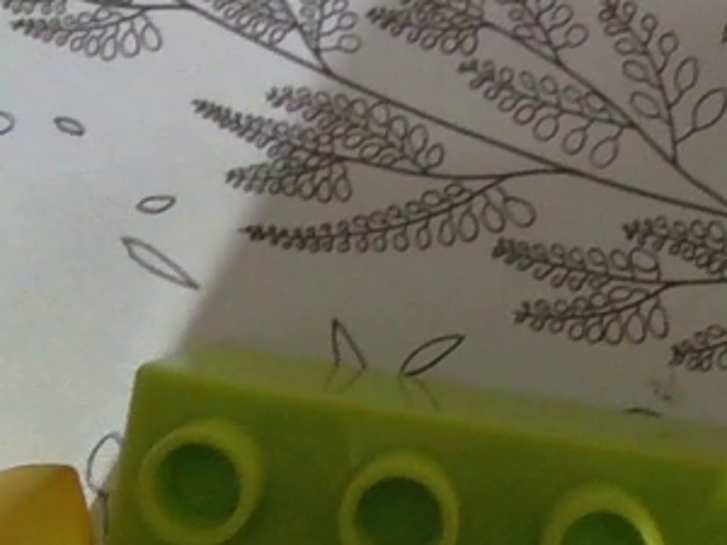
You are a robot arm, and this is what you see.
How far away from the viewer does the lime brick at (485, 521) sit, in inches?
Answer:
approximately 3.0 in
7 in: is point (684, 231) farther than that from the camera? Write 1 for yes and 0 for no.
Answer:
0
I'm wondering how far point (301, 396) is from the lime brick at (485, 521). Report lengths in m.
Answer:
approximately 0.018 m
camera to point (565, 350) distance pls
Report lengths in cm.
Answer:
approximately 9.6 cm
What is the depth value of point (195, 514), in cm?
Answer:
approximately 8.0 cm
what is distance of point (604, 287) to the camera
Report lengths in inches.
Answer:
approximately 3.7 in
